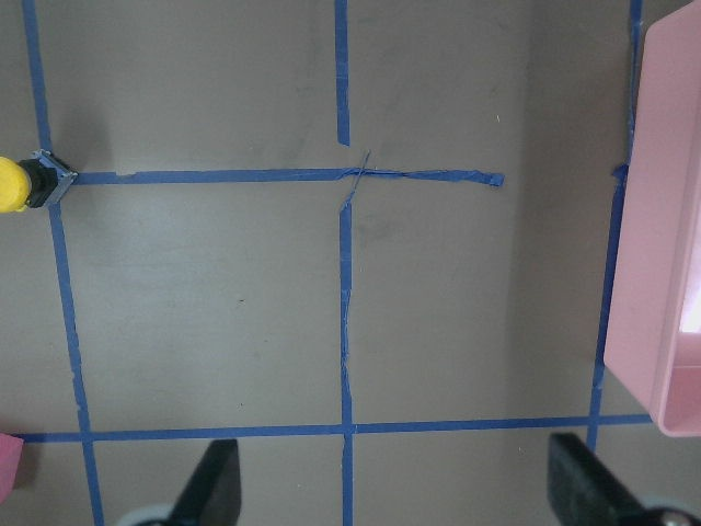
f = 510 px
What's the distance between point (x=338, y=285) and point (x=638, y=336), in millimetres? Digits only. 248
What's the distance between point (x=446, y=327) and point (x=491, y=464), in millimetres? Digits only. 149
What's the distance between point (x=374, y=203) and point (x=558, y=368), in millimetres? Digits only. 231
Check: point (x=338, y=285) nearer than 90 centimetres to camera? Yes.
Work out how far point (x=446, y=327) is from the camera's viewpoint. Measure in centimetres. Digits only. 45.8
